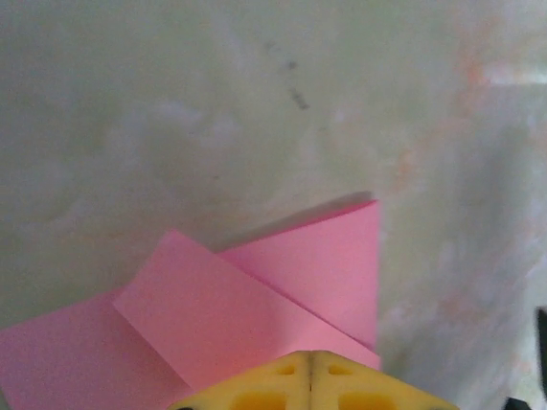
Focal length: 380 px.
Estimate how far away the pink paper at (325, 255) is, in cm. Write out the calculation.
Physical span ~ 3.5 cm
Edge pixels: (296, 303), (356, 205)
Apparent span = sqrt((356 - 296)**2 + (303 - 205)**2) = 115 px
Distance = focal length * physical span / apparent span = 380 * 3.5 / 115 = 11.6 cm
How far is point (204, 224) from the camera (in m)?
0.084
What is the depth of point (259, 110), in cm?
8.6
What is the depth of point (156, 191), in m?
0.075
